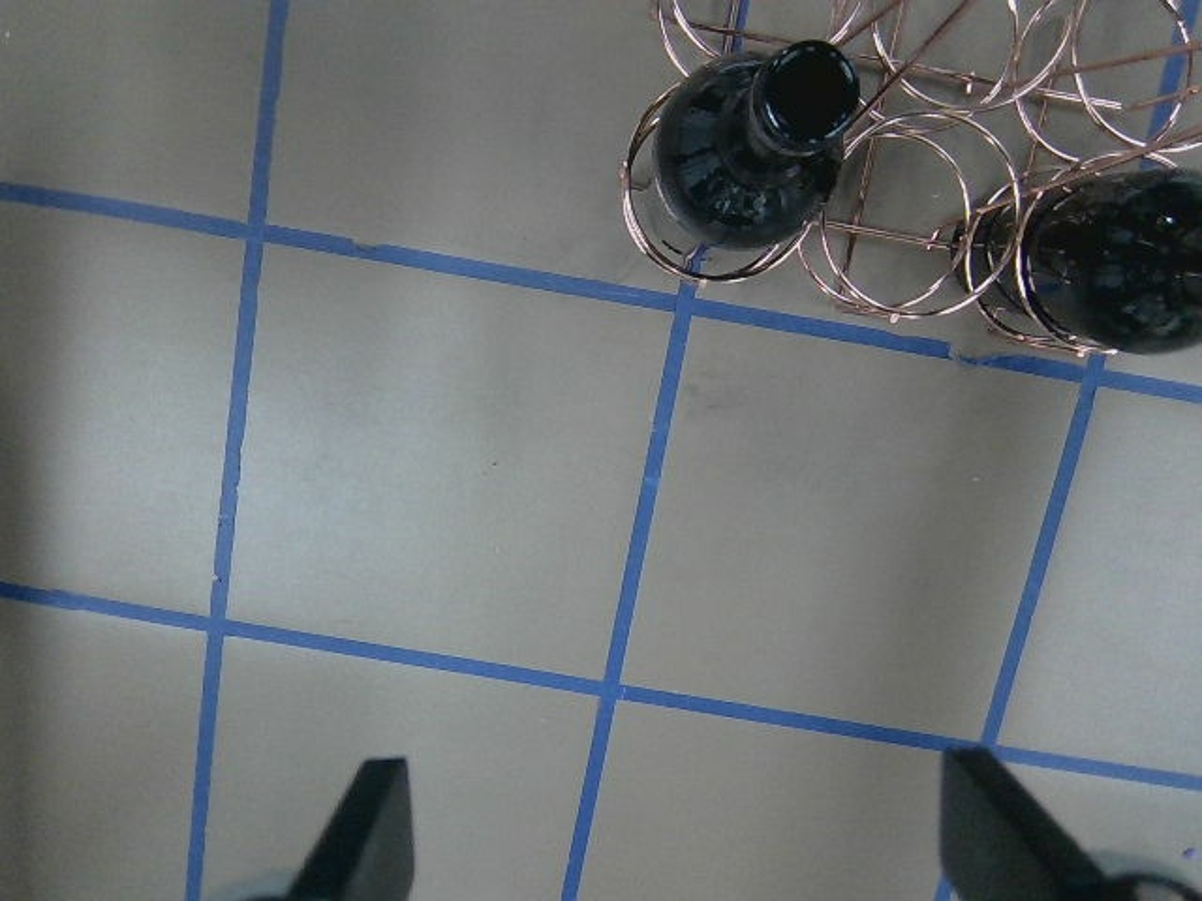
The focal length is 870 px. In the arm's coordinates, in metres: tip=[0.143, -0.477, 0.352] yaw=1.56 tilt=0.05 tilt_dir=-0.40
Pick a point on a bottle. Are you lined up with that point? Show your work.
Bottle: at (799, 104)
Where the gripper would land: (638, 467)
Gap right in the image ≈ 0.039 m
Gap up in the image ≈ 0.139 m
Image right, in the arm's axes = (cos(yaw), sin(yaw)) = (cos(1.56), sin(1.56)) = (0.011, 1.000)
Image up, in the arm's axes = (-sin(yaw), cos(yaw)) = (-1.000, 0.011)
Move = gap right × image right + gap up × image up = 0.039 × (0.011, 1.000) + 0.139 × (-1.000, 0.011) = (-0.139, 0.041) m
Target = tip + move = (0.143, -0.477) + (-0.139, 0.041) = (0.004, -0.436) m
Distance to move = √((-0.139)² + 0.041²) = 0.145 m
Lined up (within 0.02 m)? 0.145 ≥ 0.02, so no
